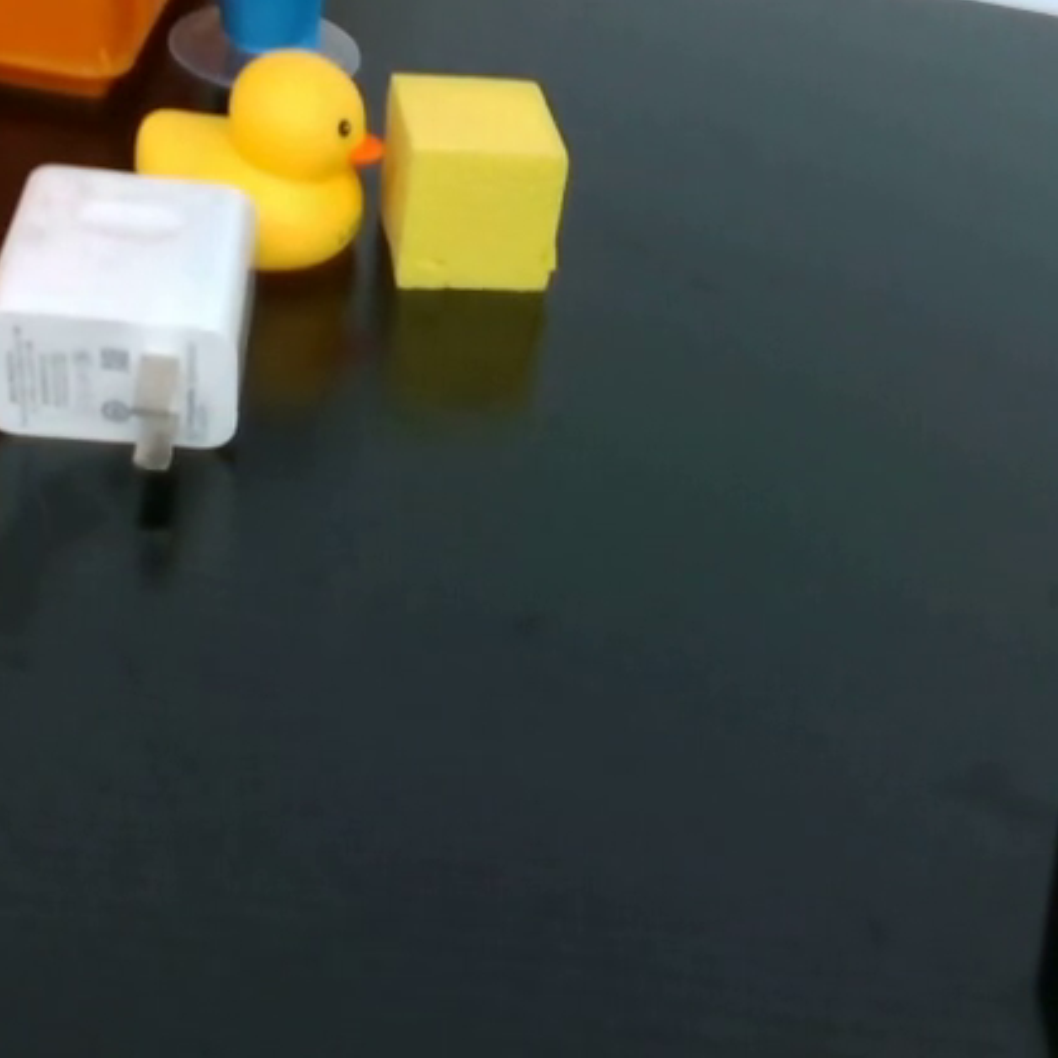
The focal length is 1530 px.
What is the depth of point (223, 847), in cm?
25.2
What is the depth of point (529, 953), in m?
0.25
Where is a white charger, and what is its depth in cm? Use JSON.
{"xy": [109, 339], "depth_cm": 29.7}
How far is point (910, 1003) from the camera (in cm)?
25.6
